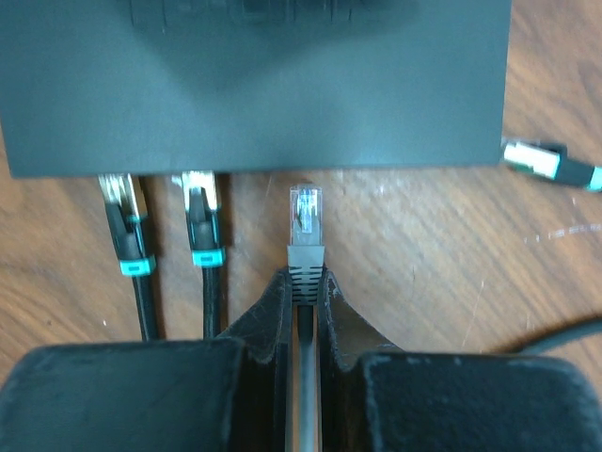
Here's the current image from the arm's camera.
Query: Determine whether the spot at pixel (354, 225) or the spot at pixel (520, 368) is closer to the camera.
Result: the spot at pixel (520, 368)
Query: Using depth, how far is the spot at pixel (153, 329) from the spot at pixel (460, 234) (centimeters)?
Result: roughly 13.1 centimeters
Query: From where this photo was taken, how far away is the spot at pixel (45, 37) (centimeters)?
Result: roughly 10.9 centimeters
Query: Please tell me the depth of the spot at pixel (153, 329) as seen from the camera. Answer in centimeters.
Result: roughly 15.1 centimeters
